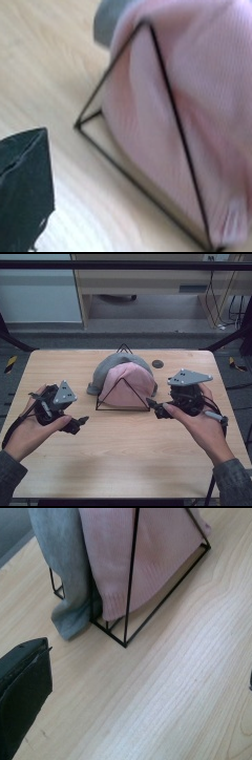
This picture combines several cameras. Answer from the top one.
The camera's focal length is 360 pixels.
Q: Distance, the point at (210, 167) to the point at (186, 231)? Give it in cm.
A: 8.2 centimeters
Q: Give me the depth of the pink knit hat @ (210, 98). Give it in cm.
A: 22.2 centimeters
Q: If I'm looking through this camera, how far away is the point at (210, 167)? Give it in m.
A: 0.256 meters
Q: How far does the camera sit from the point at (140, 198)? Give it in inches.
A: 13.0 inches
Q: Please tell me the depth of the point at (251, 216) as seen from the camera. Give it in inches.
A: 10.6 inches
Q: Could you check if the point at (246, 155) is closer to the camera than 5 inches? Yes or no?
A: No
